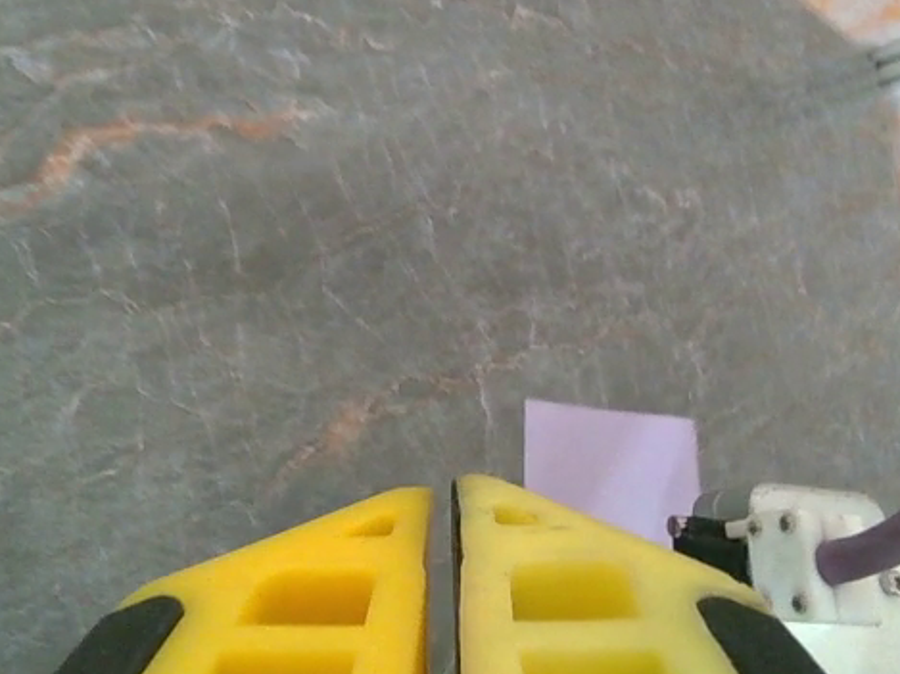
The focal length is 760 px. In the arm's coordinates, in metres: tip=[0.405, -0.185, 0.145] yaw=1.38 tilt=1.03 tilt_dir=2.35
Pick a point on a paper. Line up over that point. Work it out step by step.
Paper: at (622, 467)
Spot straight below the gripper: (94, 512)
Error right in the image ≈ 0.211 m
Error up in the image ≈ 0.015 m
Image right, in the arm's axes = (cos(yaw), sin(yaw)) = (cos(1.38), sin(1.38)) = (0.190, 0.982)
Image up, in the arm's axes = (-sin(yaw), cos(yaw)) = (-0.982, 0.190)
Move = error right × image right + error up × image up = 0.211 × (0.190, 0.982) + 0.015 × (-0.982, 0.190) = (0.025, 0.210) m
Goal = tip + move = (0.405, -0.185) + (0.025, 0.210) = (0.430, 0.025) m
Distance to move = √(0.025² + 0.210²) = 0.211 m
Lined up to begin with (within 0.02 m)? 0.211 ≥ 0.02, so no
